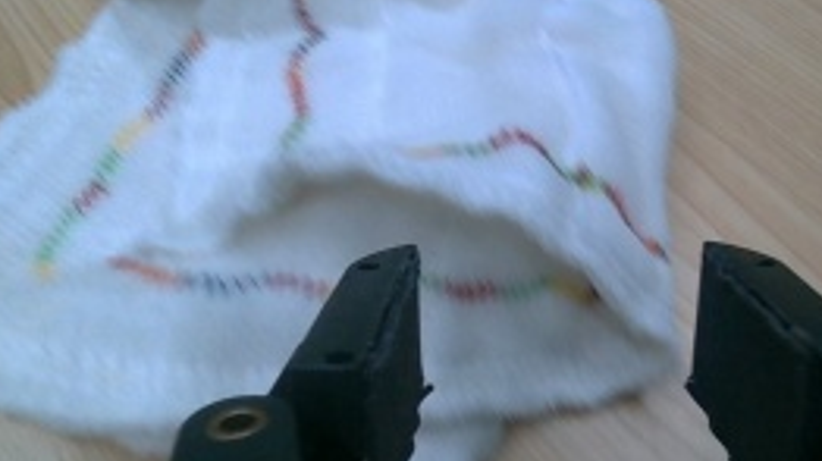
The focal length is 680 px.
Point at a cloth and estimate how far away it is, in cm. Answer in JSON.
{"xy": [312, 186], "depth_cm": 16.4}
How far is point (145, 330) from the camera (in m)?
0.150
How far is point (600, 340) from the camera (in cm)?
16.3
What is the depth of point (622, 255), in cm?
15.9
